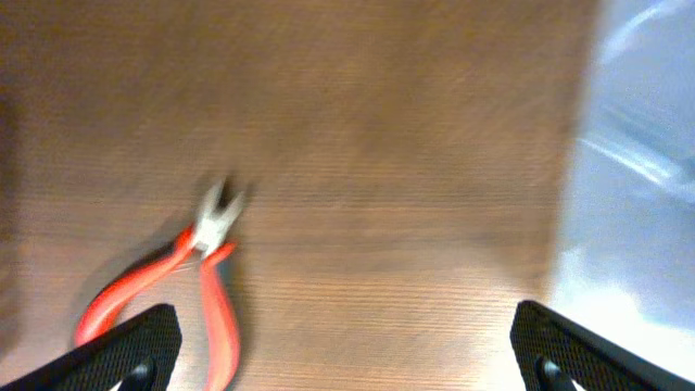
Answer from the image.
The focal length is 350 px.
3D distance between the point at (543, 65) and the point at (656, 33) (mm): 55
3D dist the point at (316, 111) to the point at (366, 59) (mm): 34
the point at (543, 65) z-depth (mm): 165
